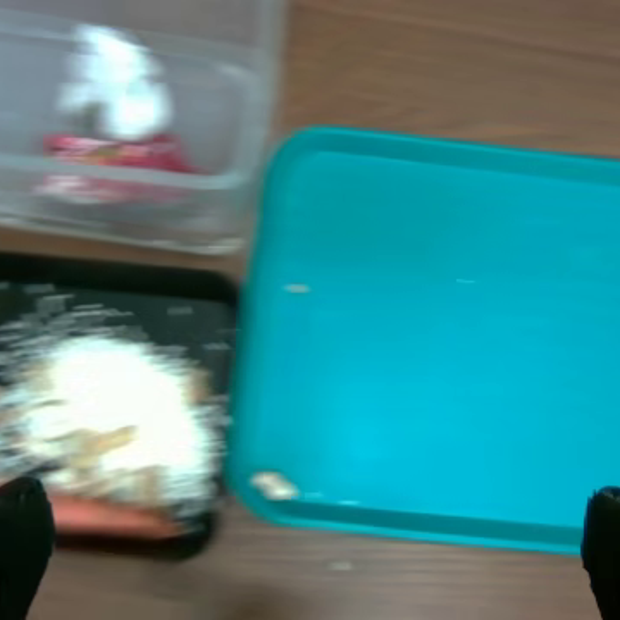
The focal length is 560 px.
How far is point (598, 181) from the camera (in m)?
0.464
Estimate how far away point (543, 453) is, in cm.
39.9
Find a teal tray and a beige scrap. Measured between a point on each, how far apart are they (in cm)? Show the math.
Teal tray: pixel (526, 345), depth ≈ 42.1 cm
Beige scrap: pixel (271, 488), depth ≈ 37.6 cm
Difference across the image ≈ 21.0 cm
Depth difference = 42.1 - 37.6 = 4.5 cm
Total distance = √(difference across the image² + depth difference²) = √(21.0² + 4.5²) = 21.5 cm
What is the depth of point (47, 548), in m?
0.095
